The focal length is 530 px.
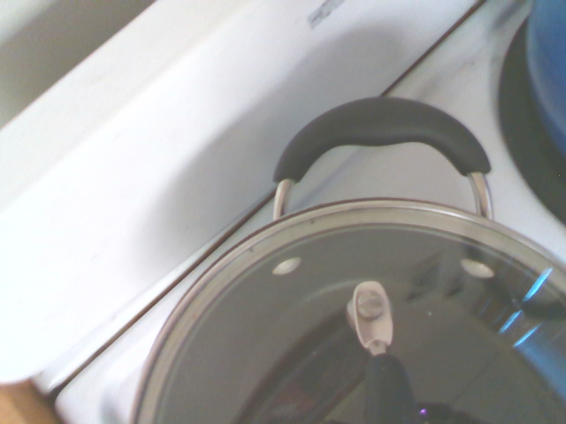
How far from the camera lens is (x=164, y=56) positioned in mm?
230

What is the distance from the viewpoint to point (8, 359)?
0.261 m

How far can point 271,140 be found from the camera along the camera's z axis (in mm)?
287

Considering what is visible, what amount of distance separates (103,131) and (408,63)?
18.4cm

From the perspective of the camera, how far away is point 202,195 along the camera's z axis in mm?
280

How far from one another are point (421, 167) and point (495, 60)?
3.14 inches

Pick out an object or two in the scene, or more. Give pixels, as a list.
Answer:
- lid (292,336)

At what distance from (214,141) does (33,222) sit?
89 mm

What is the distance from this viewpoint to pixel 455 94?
0.319m

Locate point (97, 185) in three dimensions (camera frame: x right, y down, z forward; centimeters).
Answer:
(-8.3, -0.9, 23.9)

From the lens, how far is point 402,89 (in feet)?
1.053

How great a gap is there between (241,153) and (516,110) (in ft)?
0.520

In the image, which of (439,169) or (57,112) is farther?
(439,169)

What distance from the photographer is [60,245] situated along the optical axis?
9.63 inches

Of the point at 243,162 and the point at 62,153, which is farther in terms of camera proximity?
the point at 243,162

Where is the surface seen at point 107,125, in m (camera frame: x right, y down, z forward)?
(-0.074, -0.034, 0.226)

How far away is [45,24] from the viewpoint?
0.352 m
